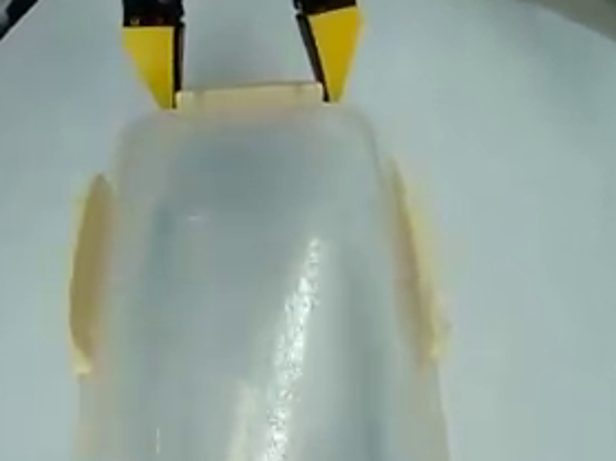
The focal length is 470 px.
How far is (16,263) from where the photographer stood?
0.731 ft

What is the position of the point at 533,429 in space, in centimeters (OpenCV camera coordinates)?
(12.0, 9.5, 20.6)

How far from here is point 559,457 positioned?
0.20m

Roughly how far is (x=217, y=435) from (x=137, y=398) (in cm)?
3.7

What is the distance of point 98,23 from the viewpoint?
37.7 cm

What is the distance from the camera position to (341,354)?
0.20 metres

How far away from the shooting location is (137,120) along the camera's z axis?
0.30m

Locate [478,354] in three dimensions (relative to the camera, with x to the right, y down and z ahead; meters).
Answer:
(0.090, 0.060, 0.226)

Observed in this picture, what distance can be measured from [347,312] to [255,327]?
42mm

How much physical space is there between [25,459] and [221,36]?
0.34 m

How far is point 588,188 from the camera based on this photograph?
1.064 feet

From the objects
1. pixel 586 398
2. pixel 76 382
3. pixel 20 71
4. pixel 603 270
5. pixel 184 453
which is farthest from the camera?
pixel 20 71

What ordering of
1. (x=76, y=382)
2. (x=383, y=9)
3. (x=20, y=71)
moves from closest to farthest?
1. (x=76, y=382)
2. (x=20, y=71)
3. (x=383, y=9)

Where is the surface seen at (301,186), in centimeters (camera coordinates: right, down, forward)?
(-0.3, -2.2, 23.2)

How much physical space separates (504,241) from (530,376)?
0.09 meters

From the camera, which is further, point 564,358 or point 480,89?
point 480,89

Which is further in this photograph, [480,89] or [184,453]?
[480,89]

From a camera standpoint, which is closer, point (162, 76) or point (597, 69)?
point (162, 76)

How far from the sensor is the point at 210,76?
329 mm

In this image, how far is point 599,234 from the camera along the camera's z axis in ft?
0.97

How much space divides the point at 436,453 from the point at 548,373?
0.285 feet

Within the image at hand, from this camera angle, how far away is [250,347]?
0.19 meters

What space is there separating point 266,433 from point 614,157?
0.39m
